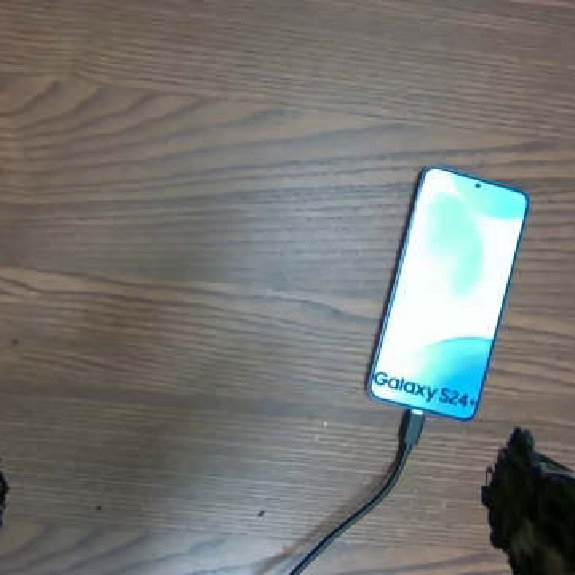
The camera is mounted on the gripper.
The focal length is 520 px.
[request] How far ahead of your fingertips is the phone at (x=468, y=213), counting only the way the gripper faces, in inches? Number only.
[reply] 10.1
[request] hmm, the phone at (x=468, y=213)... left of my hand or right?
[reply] right
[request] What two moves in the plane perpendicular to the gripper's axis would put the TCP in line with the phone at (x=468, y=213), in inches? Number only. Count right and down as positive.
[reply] (5.5, 1.3)
